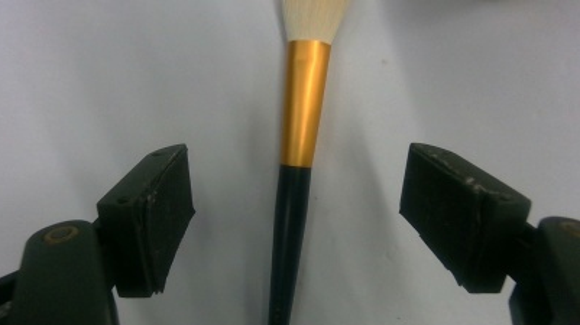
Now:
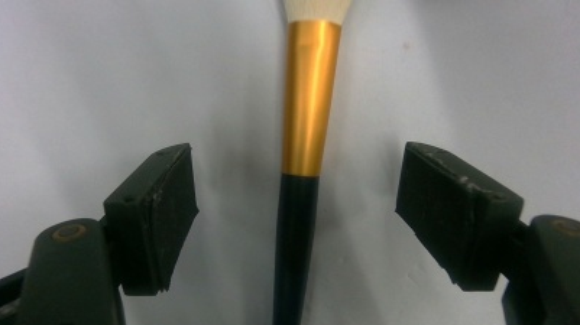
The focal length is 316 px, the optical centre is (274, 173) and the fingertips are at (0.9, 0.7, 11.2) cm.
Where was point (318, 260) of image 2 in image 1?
[309, 241]
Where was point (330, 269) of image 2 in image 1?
[319, 249]
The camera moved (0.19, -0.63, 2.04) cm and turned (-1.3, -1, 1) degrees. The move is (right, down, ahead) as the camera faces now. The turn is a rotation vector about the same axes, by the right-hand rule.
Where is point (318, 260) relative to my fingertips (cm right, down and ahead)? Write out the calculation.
In image 1: (309, 241)
Lens distortion: small
Corrected for the turn = (309, 241) rotated by (1.3, 1, -1) degrees = (316, 233)
Disparity in y = 233 − 260 = -27 px
Pixels from centre = 233 − 173 = 60 px
Depth = (focal length × move down − pixels from centre × move ahead) ÷ disparity = (316 × (-0.63) − 60 × 2.04) ÷ (-27) = (-199.08 − 122.4) ÷ (-27) = -321.48 ÷ (-27) = 11.9 cm
Right of the camera = (x − centre x) × depth ÷ focal length = (318 − 274) × 11.9 ÷ 316 = 1.7 cm
Down from the camera = (y − centre y) × depth ÷ focal length = (260 − 173) × 11.9 ÷ 316 = 3.3 cm
Offset = (right, down, depth) − fingertips = (1.7, 3.3, 11.9) − (0.9, 0.7, 11.2) = (0.8, 2.6, 0.7) cm
Would the fingertips close on that exact spot? no
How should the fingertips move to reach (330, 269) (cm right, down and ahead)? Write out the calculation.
In image 1: (319, 249)
Lens distortion: small
Corrected for the turn = (319, 249) rotated by (1.3, 1, -1) degrees = (326, 241)
Disparity in y = 241 − 269 = -28 px
Pixels from centre = 241 − 173 = 68 px
Depth = (focal length × move down − pixels from centre × move ahead) ÷ disparity = (316 × (-0.63) − 68 × 2.04) ÷ (-28) = (-199.08 − 138.72) ÷ (-28) = -337.8 ÷ (-28) = 12.1 cm
Right of the camera = (x − centre x) × depth ÷ focal length = (330 − 274) × 12.1 ÷ 316 = 2.1 cm
Down from the camera = (y − centre y) × depth ÷ focal length = (269 − 173) × 12.1 ÷ 316 = 3.7 cm
Offset = (right, down, depth) − fingertips = (2.1, 3.7, 12.1) − (0.9, 0.7, 11.2) = (1.2, 3.0, 0.9) cm
Would the fingertips close on that exact spot? no
